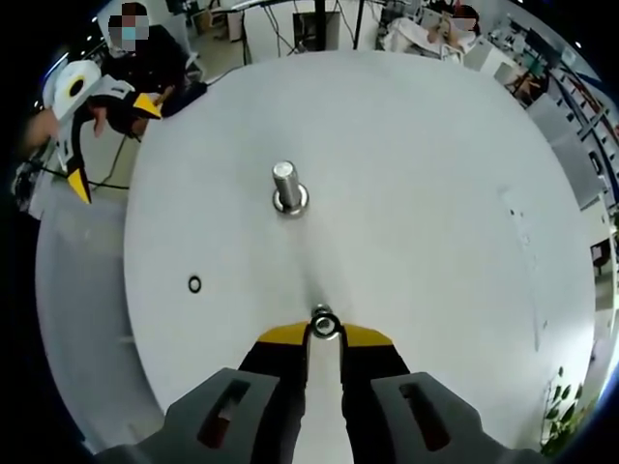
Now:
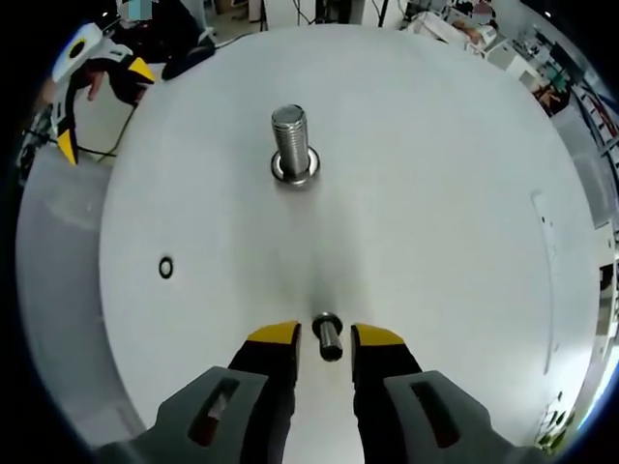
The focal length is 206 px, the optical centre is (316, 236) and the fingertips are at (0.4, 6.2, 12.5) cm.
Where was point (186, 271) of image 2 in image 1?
[212, 286]
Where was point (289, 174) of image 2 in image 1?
[286, 206]
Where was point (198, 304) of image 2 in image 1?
[224, 311]
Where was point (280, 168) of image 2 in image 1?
[280, 202]
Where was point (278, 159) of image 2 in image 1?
[277, 195]
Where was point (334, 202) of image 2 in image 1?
[323, 224]
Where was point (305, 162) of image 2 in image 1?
[298, 198]
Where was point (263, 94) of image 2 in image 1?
[256, 129]
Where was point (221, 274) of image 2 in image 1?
[240, 286]
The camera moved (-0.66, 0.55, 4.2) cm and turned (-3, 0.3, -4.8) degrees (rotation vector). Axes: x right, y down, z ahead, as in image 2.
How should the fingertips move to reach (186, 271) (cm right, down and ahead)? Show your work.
Match in image 1: (212, 286)
Lens distortion: too large to triangulate
Depth: about 14.2 cm
Right of the camera: about -10.6 cm
Down from the camera: about 2.8 cm
From the fingertips = (right, down, depth) - fingertips = (-10.6, 2.8, 14.2) - (0.4, 6.2, 12.5) = (-11.0, -3.4, 1.7) cm
Between the fingers? no
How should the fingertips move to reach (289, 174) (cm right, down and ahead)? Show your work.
Match in image 1: (286, 206)
Lens distortion: too large to triangulate
Depth: about 14.1 cm
Right of the camera: about -1.9 cm
Down from the camera: about -4.4 cm
From the fingertips = (right, down, depth) - fingertips = (-1.9, -4.4, 14.1) - (0.4, 6.2, 12.5) = (-2.3, -10.6, 1.6) cm
Between the fingers? no
